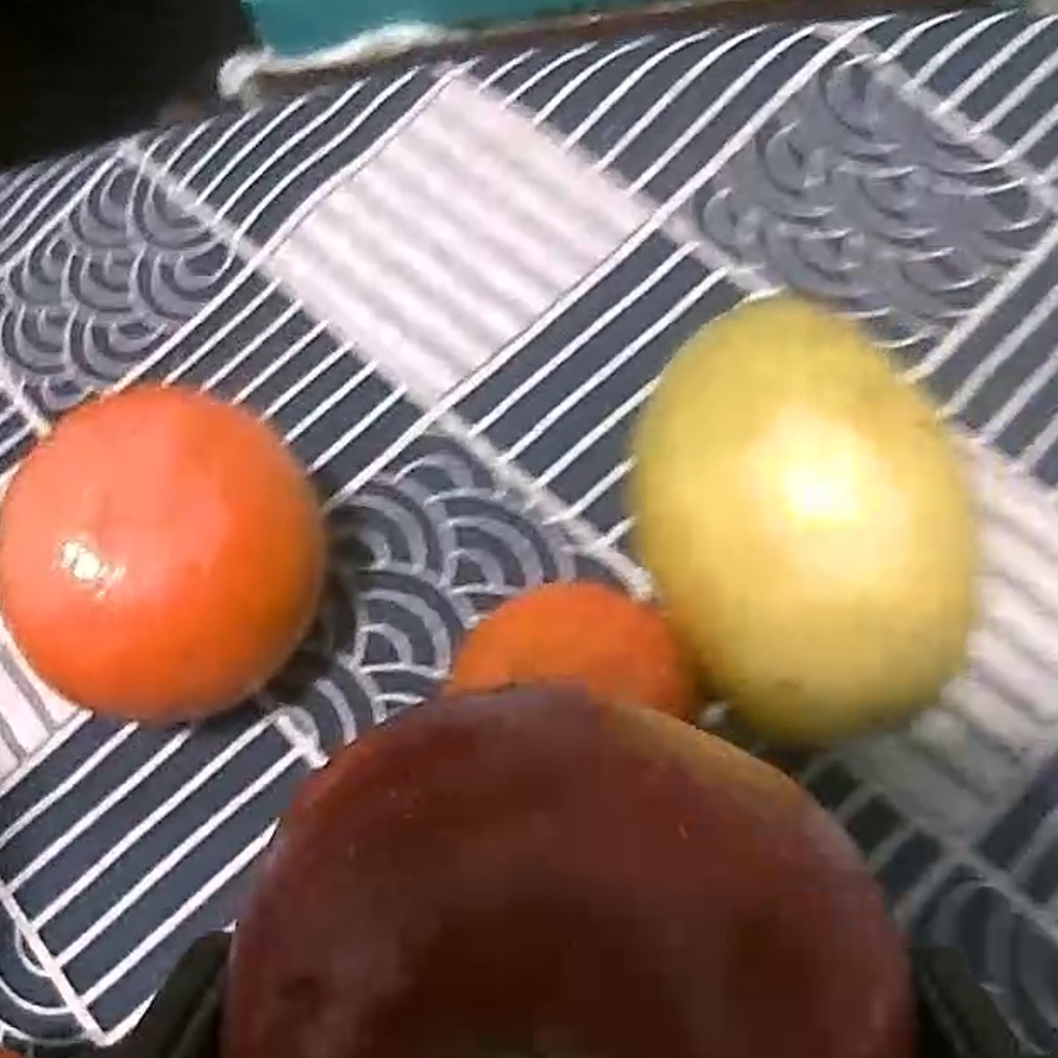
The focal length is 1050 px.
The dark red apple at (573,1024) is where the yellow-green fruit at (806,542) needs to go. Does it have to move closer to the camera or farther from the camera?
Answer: closer
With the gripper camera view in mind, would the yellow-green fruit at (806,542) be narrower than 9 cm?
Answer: yes
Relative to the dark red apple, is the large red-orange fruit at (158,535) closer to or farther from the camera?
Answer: farther
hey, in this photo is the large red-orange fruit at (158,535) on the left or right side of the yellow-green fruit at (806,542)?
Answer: left
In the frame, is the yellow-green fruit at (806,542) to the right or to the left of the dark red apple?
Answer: right
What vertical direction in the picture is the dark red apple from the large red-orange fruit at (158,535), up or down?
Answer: down
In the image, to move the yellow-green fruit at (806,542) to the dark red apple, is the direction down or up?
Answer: down
